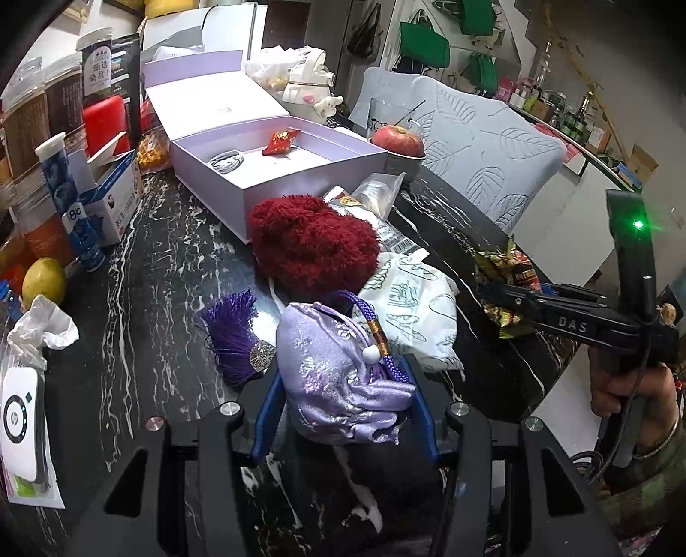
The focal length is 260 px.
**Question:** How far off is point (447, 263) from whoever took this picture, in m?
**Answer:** About 0.267m.

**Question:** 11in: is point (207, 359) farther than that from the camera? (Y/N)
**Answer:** N.

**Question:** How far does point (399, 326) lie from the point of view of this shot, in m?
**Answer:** About 0.156m.

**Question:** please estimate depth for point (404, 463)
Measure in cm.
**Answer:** About 13.3cm.

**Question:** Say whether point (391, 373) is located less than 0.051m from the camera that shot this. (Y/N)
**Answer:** N.

